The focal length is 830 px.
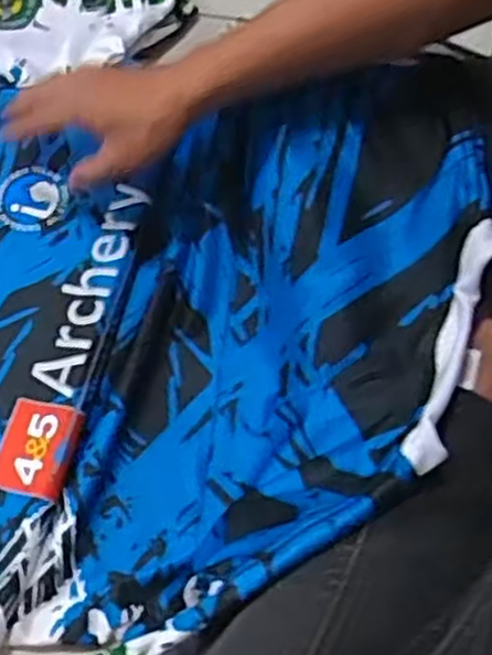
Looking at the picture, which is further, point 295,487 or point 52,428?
point 52,428

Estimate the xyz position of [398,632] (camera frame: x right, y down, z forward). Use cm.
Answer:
(7.6, 15.7, 45.4)

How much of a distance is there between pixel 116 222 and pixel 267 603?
1.192 feet

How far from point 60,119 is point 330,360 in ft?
0.88

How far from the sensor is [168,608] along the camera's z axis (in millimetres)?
575

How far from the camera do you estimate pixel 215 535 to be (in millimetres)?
560

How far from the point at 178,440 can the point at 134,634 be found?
5.57 inches

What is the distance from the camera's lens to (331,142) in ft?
1.96

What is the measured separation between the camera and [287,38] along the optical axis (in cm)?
56.0

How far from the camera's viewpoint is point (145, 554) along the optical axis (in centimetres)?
59.5

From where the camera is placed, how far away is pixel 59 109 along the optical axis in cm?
61.3

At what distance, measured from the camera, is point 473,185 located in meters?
0.56

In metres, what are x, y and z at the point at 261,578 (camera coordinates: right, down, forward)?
(0.007, 0.135, 0.464)

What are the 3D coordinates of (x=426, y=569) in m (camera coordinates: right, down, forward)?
(0.095, 0.131, 0.481)

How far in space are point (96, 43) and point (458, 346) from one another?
17.11 inches

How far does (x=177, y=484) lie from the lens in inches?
24.40

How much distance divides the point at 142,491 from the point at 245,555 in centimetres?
15.9

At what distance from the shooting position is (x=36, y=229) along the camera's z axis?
69.5 centimetres

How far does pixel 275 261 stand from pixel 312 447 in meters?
0.14
